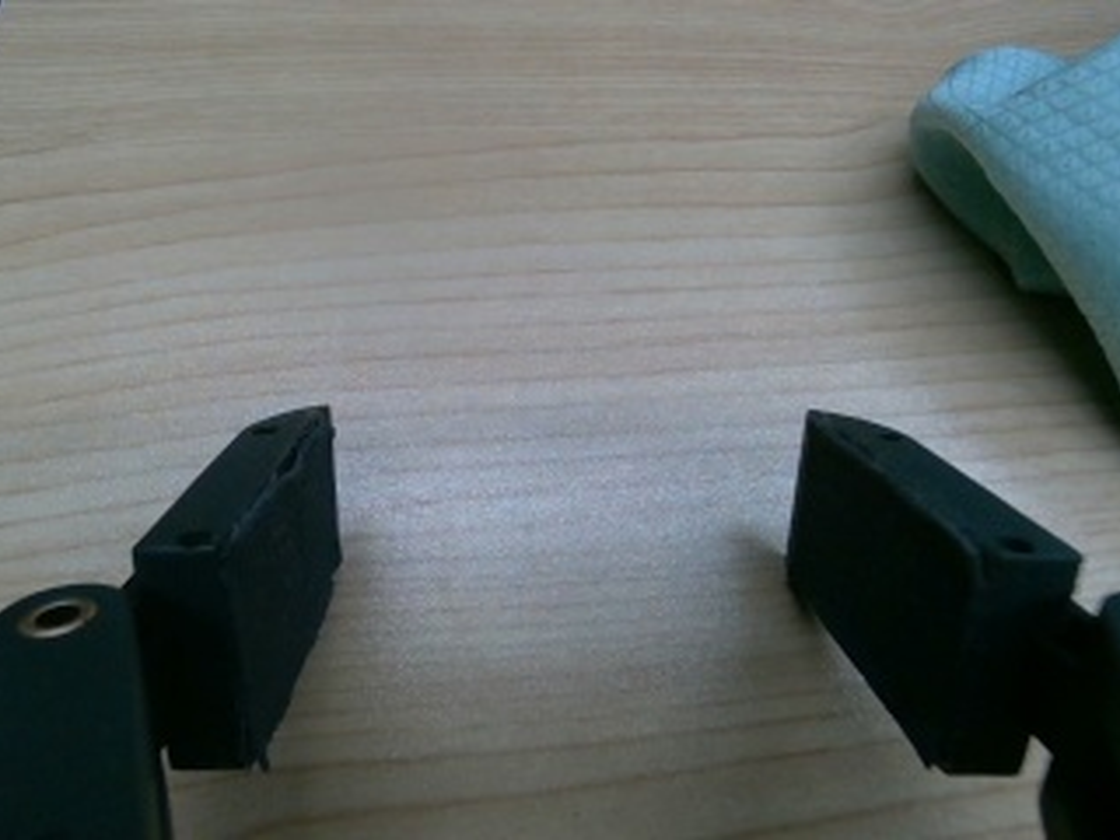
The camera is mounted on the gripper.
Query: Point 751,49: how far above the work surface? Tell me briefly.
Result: Its height is 0.0 cm.
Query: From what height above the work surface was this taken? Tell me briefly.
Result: The camera is at 10.1 cm.
